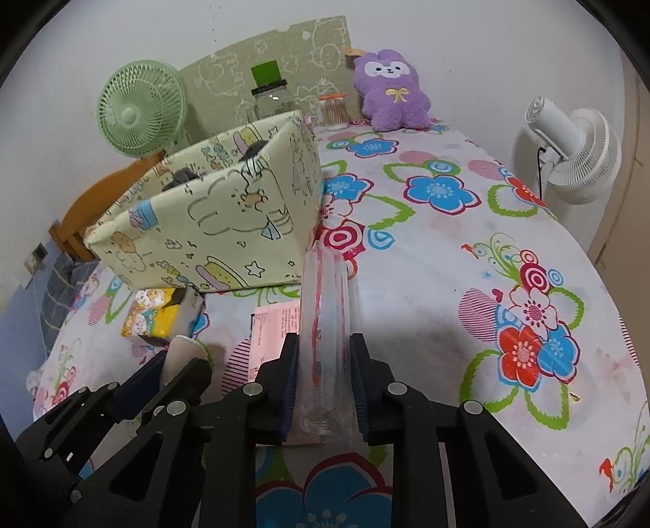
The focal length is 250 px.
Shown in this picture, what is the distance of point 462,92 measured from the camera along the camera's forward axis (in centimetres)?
45.0

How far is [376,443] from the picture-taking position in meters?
0.062

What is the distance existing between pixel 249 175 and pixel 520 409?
0.189 metres

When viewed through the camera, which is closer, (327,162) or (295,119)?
(295,119)

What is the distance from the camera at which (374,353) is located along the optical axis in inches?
5.23

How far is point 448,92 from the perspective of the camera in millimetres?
458

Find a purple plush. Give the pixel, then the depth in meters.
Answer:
[391, 89], 0.376 meters

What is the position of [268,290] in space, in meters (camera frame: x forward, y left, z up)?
(0.187, 0.043, -0.020)

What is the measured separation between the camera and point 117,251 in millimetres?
157

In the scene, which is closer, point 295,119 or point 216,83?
point 295,119

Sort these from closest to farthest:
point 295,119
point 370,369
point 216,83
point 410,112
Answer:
point 370,369 < point 295,119 < point 410,112 < point 216,83

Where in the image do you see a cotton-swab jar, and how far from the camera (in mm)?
(336, 109), 453 mm

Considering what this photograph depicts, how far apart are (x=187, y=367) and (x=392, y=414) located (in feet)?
0.337

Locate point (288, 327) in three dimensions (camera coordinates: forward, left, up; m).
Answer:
(0.150, 0.022, -0.039)

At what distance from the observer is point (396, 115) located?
1.287 ft

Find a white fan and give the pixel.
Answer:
(570,150)

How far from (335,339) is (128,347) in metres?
0.211

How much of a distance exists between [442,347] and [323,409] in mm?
75

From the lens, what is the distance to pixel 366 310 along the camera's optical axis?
0.155m

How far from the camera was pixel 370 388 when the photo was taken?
0.254 feet
